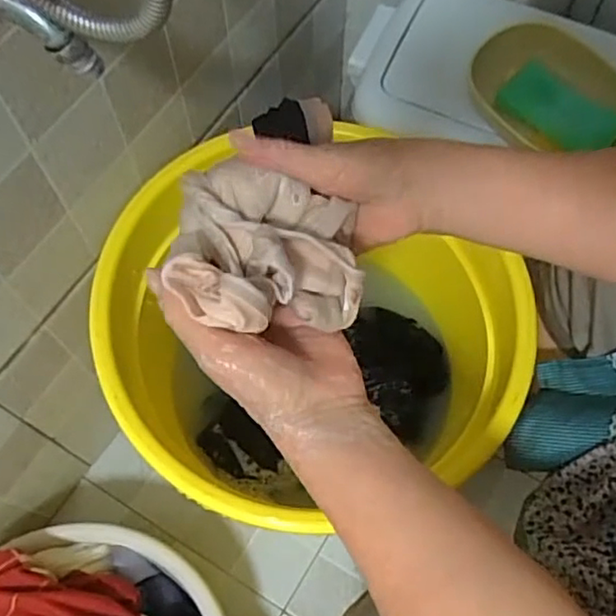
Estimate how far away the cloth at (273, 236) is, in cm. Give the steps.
Endpoints: (160, 274), (363, 274)
Physical span ≈ 11.0 cm
Apparent span = 363 - 160 = 203 px
Focal length ≈ 640 px
Depth = focal length × physical span / apparent span = 640 × 11.0 / 203 = 34.7 cm
